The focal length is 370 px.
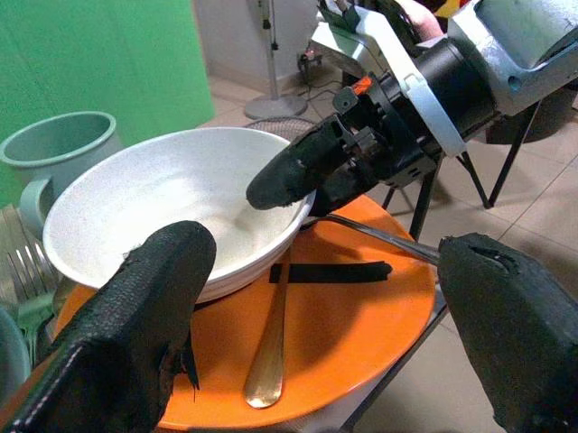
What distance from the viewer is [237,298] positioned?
0.24 m

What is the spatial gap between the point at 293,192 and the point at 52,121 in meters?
0.22

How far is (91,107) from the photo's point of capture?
0.37 metres

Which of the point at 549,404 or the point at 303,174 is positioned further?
the point at 303,174

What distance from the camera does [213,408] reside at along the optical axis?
0.18m

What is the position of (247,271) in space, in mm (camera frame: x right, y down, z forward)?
(-26, 28, 191)

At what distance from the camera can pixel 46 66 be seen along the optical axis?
0.33 m

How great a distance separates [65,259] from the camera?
0.19 meters

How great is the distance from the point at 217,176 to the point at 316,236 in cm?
8.8

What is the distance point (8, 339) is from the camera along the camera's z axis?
0.634ft

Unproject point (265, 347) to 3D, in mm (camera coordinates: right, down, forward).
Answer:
(-18, 74, 208)

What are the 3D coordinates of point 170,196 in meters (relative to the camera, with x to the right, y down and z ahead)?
(-0.094, -0.015, 0.271)

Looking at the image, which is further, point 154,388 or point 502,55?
point 502,55

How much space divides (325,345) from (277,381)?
0.118ft

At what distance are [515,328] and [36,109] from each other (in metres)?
0.41

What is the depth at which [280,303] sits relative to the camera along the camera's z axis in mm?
234

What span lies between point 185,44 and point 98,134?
0.559 ft

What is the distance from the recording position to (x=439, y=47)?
0.577 ft

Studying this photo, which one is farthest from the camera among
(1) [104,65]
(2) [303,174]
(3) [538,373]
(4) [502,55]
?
(1) [104,65]

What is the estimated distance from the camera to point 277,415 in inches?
6.95

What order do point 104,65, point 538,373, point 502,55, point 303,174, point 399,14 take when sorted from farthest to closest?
1. point 399,14
2. point 104,65
3. point 303,174
4. point 502,55
5. point 538,373

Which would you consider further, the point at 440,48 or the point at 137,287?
the point at 440,48

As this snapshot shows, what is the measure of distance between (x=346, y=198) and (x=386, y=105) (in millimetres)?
72
